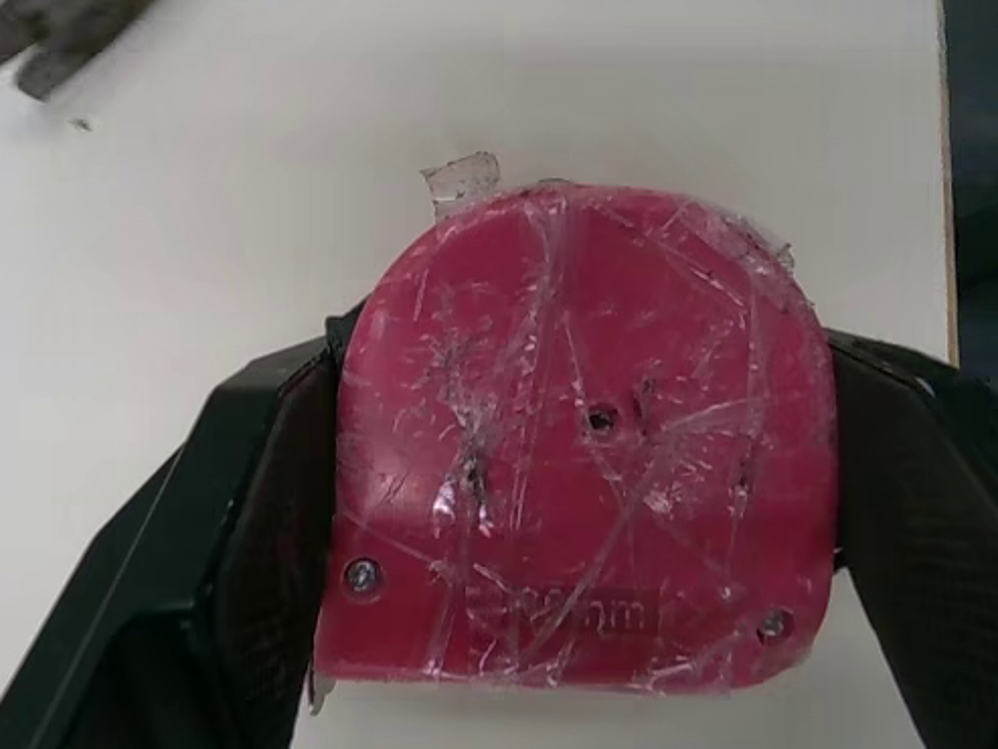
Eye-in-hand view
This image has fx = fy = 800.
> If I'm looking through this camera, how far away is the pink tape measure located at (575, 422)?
Approximately 8.5 centimeters.
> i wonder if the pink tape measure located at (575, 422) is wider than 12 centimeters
No.
